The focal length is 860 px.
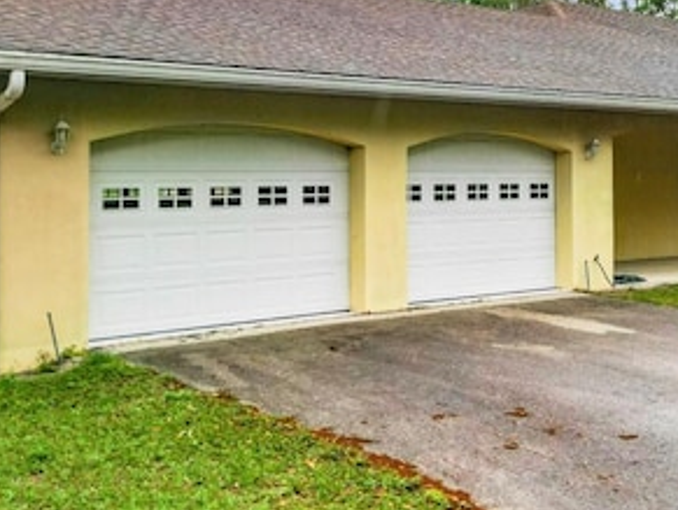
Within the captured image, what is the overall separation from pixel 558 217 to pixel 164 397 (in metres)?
6.85

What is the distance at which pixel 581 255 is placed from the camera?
1177 cm

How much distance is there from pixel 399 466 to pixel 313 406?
1.41 m

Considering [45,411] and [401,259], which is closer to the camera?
[45,411]

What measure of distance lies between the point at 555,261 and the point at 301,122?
4653 millimetres

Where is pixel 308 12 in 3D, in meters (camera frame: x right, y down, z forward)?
(-0.41, -3.27, 11.28)

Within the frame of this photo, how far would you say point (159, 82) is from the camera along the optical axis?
7.81 meters

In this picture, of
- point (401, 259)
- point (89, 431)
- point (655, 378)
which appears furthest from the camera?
point (401, 259)

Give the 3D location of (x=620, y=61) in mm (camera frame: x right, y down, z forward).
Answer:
(4550, -3106, 13291)

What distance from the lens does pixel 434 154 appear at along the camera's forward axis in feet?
34.4

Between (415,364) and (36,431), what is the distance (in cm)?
319

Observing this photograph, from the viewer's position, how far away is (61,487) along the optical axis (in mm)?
4891

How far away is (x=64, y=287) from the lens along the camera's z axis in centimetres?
783

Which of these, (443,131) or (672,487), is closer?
(672,487)

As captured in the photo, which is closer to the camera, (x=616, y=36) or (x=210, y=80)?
(x=210, y=80)

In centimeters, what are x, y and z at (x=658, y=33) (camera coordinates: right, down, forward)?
(672, -463, 1722)

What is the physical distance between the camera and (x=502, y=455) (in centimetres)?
534

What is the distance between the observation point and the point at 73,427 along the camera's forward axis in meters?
5.98

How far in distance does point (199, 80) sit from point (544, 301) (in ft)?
18.2

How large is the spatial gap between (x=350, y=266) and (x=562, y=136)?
3617 millimetres

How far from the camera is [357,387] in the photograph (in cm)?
695

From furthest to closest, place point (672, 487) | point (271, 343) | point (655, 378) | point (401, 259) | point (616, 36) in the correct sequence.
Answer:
point (616, 36)
point (401, 259)
point (271, 343)
point (655, 378)
point (672, 487)

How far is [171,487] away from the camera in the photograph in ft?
15.9
